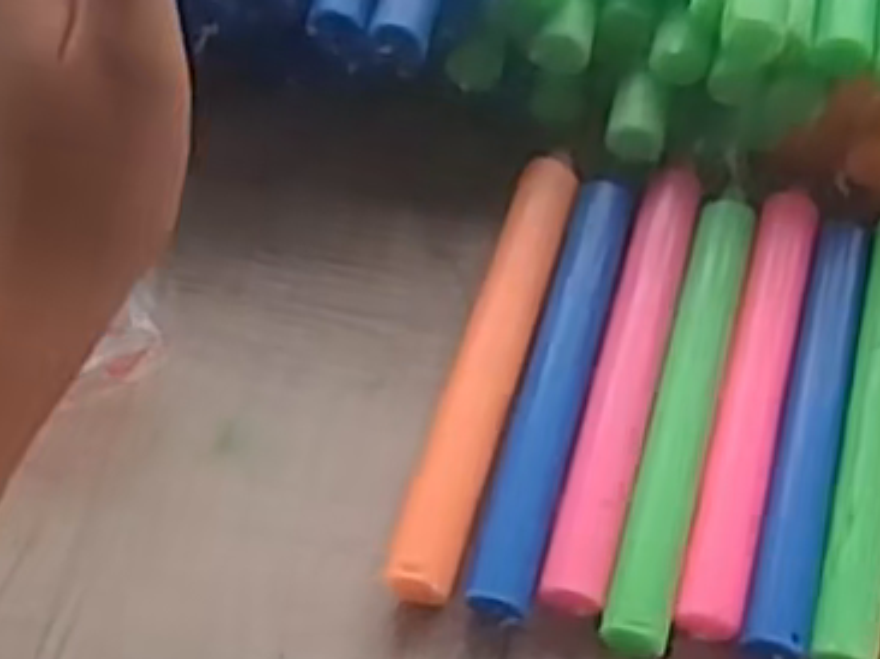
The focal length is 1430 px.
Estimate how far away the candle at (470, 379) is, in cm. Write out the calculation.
Edge pixels: (550, 156), (410, 602)
Actual size ≈ 14.6 cm
Apparent size = √((550 − 410)² + (602 − 156)²) = 467 px
Depth = focal length × actual size ÷ apparent size = 1430 × 14.6 ÷ 467 = 44.7 cm
